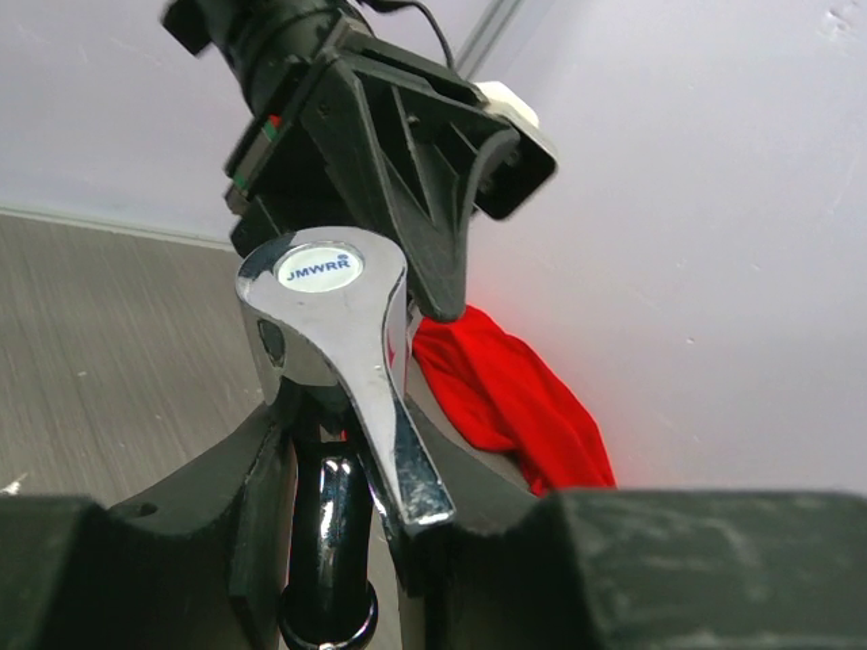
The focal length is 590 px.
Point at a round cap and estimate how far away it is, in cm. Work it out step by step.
Location: (323, 271)
Edges: (275, 272), (363, 265)
Size in the image = √((363 − 275)² + (272 − 265)²) = 88 px
Real size ≈ 1.6 cm
Distance from the camera = focal length × real size ÷ size in the image = 590 × 1.6 ÷ 88 = 10.7 cm
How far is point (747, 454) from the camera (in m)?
0.612
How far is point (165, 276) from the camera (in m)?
0.635
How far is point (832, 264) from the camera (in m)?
0.574
